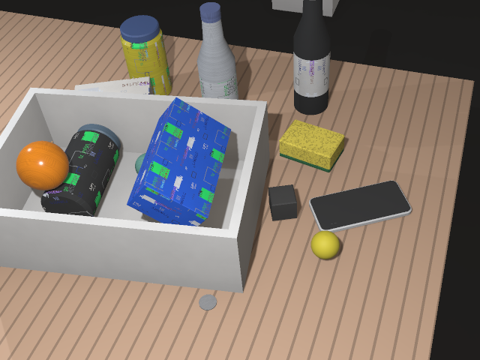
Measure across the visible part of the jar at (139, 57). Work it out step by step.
True size ~ 7.0 cm
Edges: (125, 60), (165, 52)
Size in pixels = sqrt((165 - 125)**2 + (60 - 52)**2) = 41 px
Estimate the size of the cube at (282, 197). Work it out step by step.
True size ~ 4.9 cm
Edges: (281, 186), (285, 219)
Size in pixels = sqrt((285 - 281)**2 + (219 - 186)**2) = 33 px
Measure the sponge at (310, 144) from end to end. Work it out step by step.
True size ~ 9.6 cm
Edges: (282, 135), (340, 155)
Size in pixels = sqrt((340 - 282)**2 + (155 - 135)**2) = 61 px
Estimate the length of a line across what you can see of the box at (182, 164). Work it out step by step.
True size ~ 10.6 cm
Edges: (146, 151), (218, 178)
Size in pixels = sqrt((218 - 146)**2 + (178 - 151)**2) = 77 px
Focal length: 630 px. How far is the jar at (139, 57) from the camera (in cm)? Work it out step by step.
Distance from the camera = focal length * true size / size in pixels = 630 * 7.0 / 41 = 107.6 cm
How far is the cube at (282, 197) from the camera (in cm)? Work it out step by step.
Distance from the camera = focal length * true size / size in pixels = 630 * 4.9 / 33 = 93.5 cm
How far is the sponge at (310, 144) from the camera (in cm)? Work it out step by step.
Distance from the camera = focal length * true size / size in pixels = 630 * 9.6 / 61 = 99.1 cm
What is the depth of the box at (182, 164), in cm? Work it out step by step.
Distance from the camera = focal length * true size / size in pixels = 630 * 10.6 / 77 = 86.7 cm
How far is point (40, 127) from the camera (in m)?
1.021
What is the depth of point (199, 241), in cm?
78.3
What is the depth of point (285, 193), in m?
0.923
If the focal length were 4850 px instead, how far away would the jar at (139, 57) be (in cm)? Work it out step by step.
Distance from the camera = focal length * true size / size in pixels = 4850 * 7.0 / 41 = 828.0 cm
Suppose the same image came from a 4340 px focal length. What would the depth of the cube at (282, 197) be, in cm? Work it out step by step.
Distance from the camera = focal length * true size / size in pixels = 4340 * 4.9 / 33 = 644.4 cm
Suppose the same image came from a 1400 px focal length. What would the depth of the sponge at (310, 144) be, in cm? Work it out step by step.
Distance from the camera = focal length * true size / size in pixels = 1400 * 9.6 / 61 = 220.3 cm
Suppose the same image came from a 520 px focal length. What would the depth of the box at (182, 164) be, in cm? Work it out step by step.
Distance from the camera = focal length * true size / size in pixels = 520 * 10.6 / 77 = 71.6 cm
